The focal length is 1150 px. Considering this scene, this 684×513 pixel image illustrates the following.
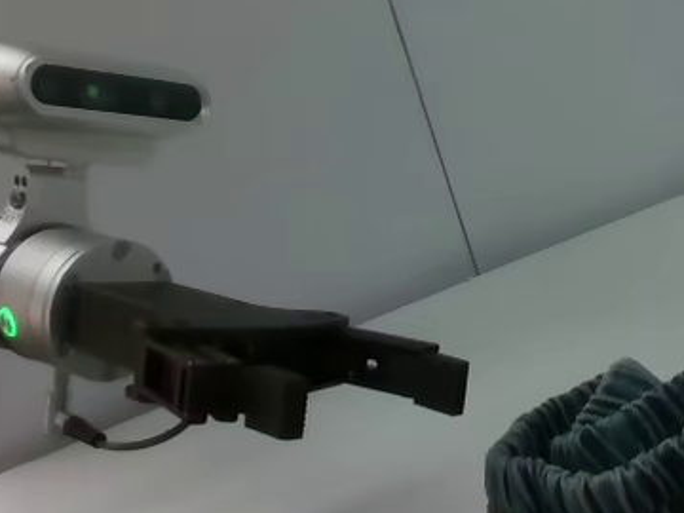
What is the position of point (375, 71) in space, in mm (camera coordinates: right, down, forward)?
(24, -135, 829)

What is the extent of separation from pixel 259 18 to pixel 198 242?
165mm

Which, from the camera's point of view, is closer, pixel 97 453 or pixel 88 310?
pixel 88 310

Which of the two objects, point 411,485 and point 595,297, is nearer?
point 411,485

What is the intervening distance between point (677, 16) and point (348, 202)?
0.968 ft

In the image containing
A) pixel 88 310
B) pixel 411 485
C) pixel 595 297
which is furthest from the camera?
pixel 595 297

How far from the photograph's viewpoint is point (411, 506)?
1.887ft

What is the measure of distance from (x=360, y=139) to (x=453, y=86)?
0.081m

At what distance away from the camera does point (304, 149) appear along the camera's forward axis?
833mm

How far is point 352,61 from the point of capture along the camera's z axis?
32.40 inches

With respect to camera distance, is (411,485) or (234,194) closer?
(411,485)

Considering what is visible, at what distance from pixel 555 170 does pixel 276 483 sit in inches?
14.18

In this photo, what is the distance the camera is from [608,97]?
2.877 ft

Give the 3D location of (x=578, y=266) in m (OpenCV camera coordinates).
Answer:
(0.170, 0.008, 0.821)

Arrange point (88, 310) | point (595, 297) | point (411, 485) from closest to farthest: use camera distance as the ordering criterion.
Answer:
point (88, 310) → point (411, 485) → point (595, 297)

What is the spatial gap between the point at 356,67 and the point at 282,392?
474mm

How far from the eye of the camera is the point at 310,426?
71.5 cm

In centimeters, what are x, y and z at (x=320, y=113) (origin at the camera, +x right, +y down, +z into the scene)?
(-1.6, -10.4, 82.8)

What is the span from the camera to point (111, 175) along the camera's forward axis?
0.807 metres

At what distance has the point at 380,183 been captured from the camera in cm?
85.2

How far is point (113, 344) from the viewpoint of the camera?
44.0 cm

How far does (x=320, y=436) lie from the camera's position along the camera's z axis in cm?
69.7

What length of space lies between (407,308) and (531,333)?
0.151 metres
